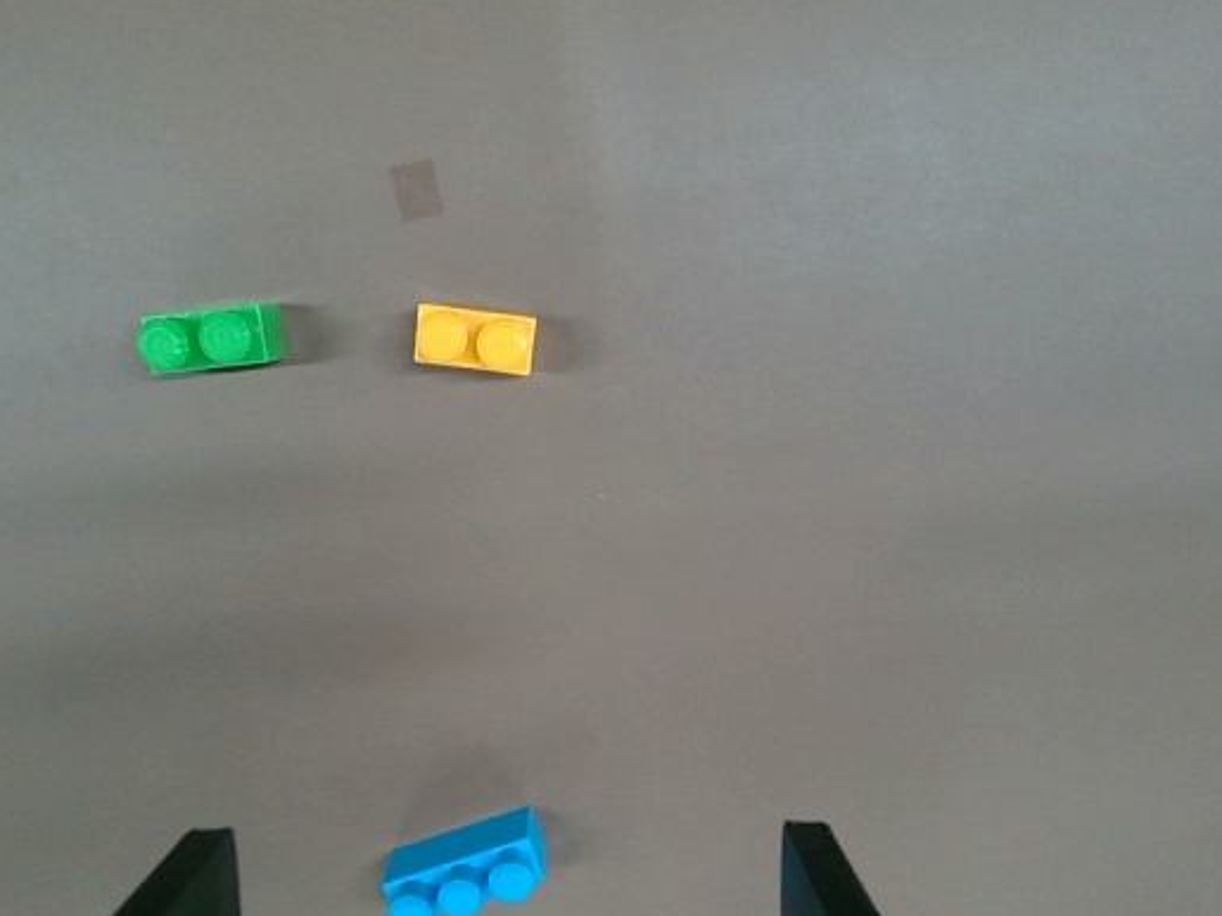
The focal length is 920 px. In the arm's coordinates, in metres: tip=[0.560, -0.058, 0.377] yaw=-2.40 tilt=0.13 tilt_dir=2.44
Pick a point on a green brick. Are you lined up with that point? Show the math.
Green brick: pixel (219, 335)
Going straight down, the gripper lands at: (542, 458)
Gap right in the picture ≈ -0.162 m
Gap up in the picture ≈ 0.079 m
Picture right, in the arm's axes = (cos(yaw), sin(yaw)) = (cos(-2.40), sin(-2.40)) = (-0.737, -0.675)
Picture up, in the arm's axes = (-sin(yaw), cos(yaw)) = (0.675, -0.737)
Move = gap right × picture right + gap up × picture up = -0.162 × (-0.737, -0.675) + 0.079 × (0.675, -0.737) = (0.173, 0.051) m
New position = tip + move = (0.560, -0.058) + (0.173, 0.051) = (0.733, -0.007) m
Length of the move = √(0.173² + 0.051²) = 0.180 m
Lined up (within 0.02 m)? 0.180 ≥ 0.02, so no
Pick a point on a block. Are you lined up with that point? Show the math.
Block: pixel (452, 874)
Going straight down, the gripper lands at: (542, 458)
Gap right in the picture ≈ -0.062 m
Gap up in the picture ≈ -0.242 m
Picture right, in the arm's axes = (cos(yaw), sin(yaw)) = (cos(-2.40), sin(-2.40)) = (-0.737, -0.675)
Picture up, in the arm's axes = (-sin(yaw), cos(yaw)) = (0.675, -0.737)
Move = gap right × picture right + gap up × picture up = -0.062 × (-0.737, -0.675) + (-0.242) × (0.675, -0.737) = (-0.118, 0.220) m
New position = tip + move = (0.560, -0.058) + (-0.118, 0.220) = (0.442, 0.162) m
Length of the move = √((-0.118)² + 0.220²) = 0.250 m
Lined up (within 0.02 m)? 0.250 ≥ 0.02, so no
